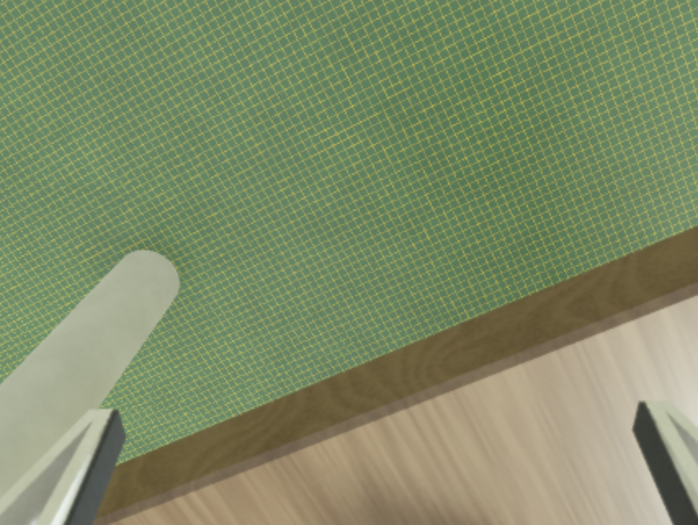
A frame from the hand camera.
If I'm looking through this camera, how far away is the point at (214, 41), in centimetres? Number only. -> 86.8
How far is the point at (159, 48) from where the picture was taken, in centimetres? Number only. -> 87.7
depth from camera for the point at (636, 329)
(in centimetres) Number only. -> 16.4
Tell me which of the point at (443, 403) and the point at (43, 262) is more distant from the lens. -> point at (43, 262)
